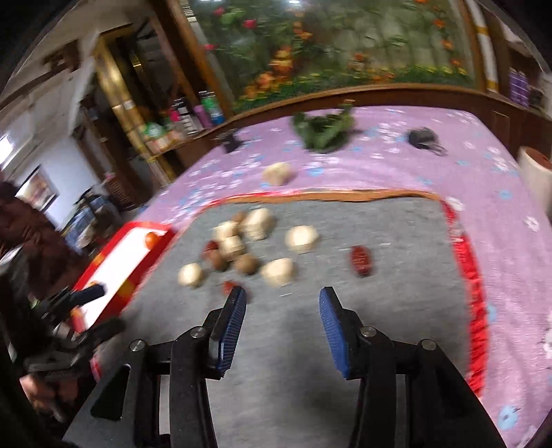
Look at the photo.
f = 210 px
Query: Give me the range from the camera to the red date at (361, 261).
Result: I'd say 16.9 cm.
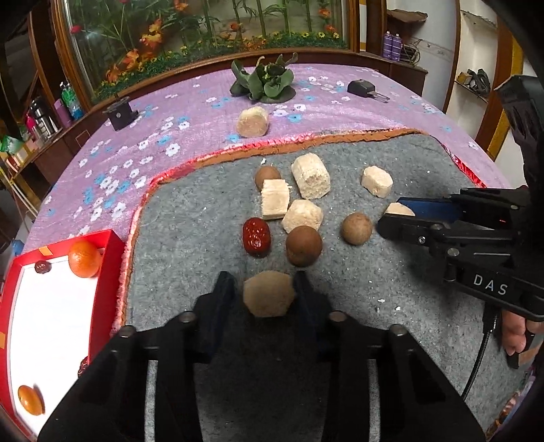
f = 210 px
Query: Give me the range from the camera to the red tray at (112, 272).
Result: I'd say 12.9 cm.
